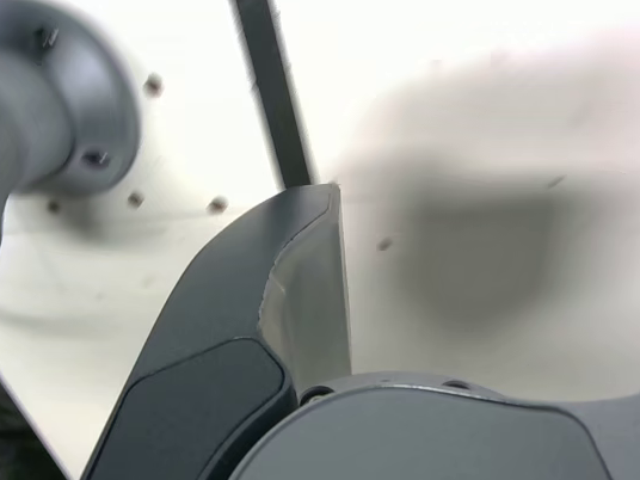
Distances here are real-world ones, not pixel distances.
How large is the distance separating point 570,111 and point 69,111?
23.5 centimetres

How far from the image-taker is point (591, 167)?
0.211 metres

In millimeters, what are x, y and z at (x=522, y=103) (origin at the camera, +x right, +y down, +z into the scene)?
(91, -61, 204)

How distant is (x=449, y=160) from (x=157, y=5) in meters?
0.156

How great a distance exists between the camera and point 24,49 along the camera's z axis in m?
0.220

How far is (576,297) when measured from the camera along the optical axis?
0.806 feet

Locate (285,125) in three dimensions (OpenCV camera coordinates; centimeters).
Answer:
(-1.7, -5.7, 23.2)

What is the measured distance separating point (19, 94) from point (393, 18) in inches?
6.57

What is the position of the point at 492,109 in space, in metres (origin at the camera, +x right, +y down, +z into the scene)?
(0.079, -0.060, 0.208)

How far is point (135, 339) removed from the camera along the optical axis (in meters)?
0.333

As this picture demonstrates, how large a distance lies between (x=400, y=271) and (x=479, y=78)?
0.359 feet

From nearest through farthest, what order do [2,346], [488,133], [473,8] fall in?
[473,8] → [488,133] → [2,346]

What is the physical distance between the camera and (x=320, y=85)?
0.219 m

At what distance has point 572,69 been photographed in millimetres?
193

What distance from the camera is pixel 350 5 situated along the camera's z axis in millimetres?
199

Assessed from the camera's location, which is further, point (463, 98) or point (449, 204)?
point (449, 204)

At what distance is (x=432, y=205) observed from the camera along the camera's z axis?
0.237 metres

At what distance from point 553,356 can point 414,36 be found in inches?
7.68

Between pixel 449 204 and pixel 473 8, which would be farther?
pixel 449 204

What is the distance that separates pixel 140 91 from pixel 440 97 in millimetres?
150

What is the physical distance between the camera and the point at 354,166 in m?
0.235

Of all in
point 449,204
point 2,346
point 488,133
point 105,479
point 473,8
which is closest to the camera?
point 105,479

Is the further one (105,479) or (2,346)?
(2,346)
